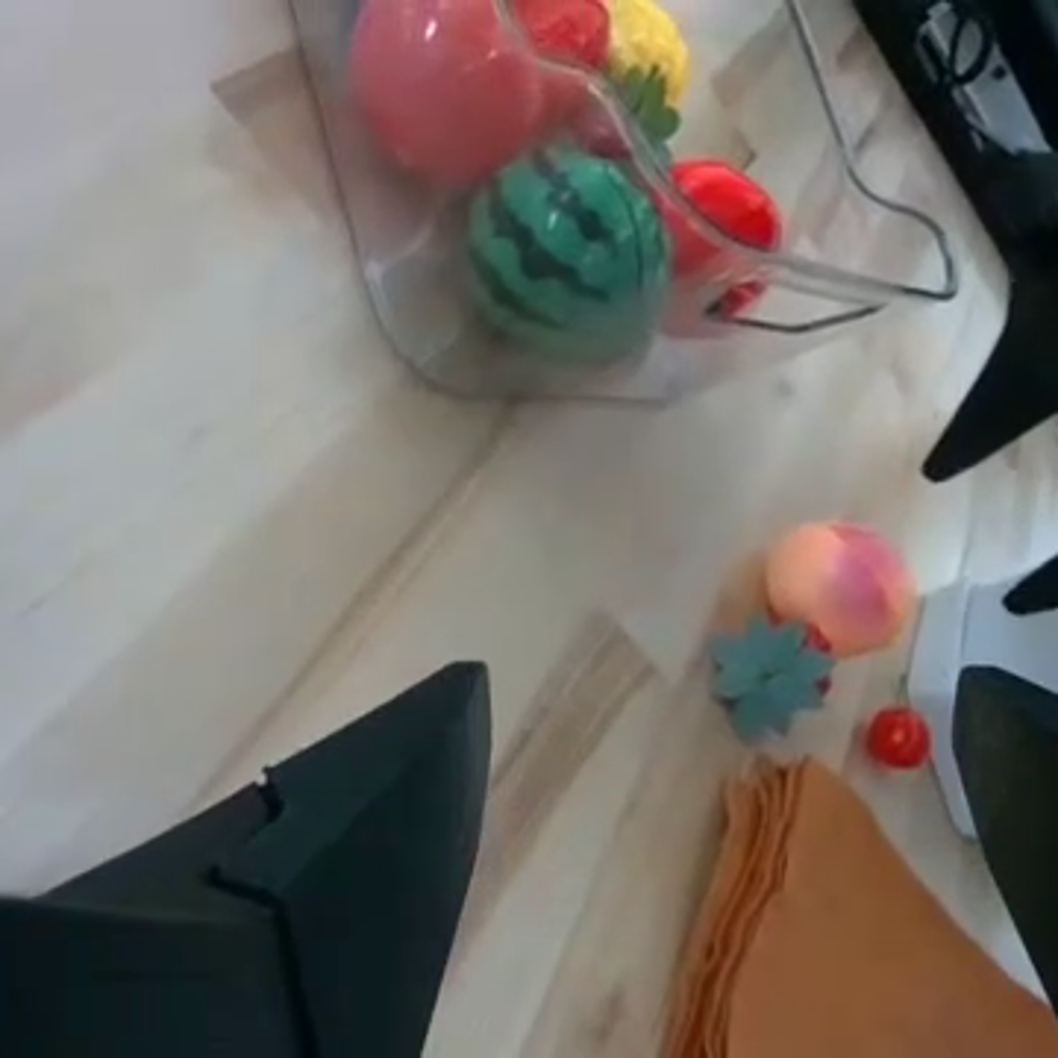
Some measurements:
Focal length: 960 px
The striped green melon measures 5.4 cm across.
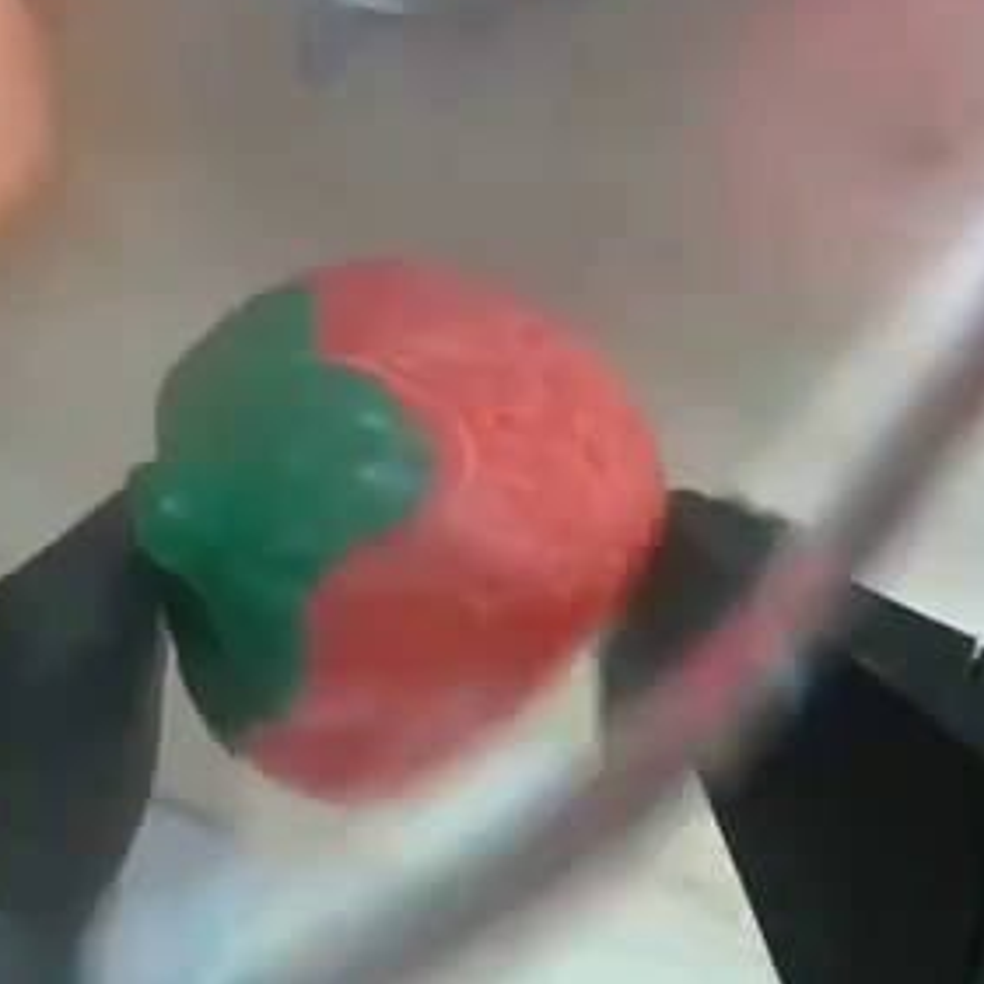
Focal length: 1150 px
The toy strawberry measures 4.1 cm across.
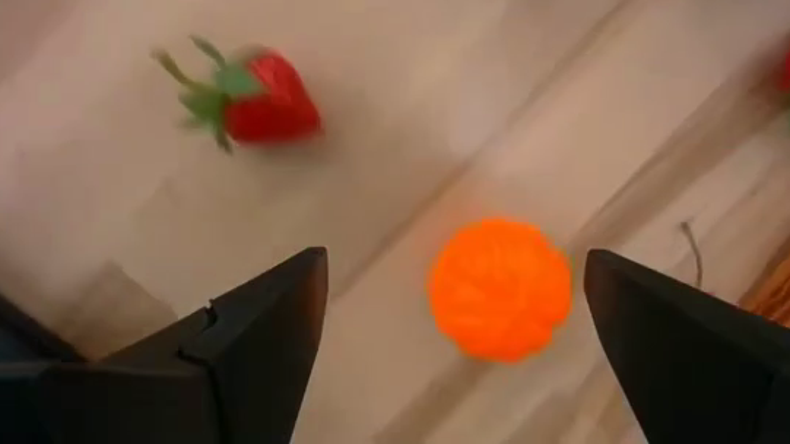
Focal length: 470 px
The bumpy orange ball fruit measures 4.9 cm across.
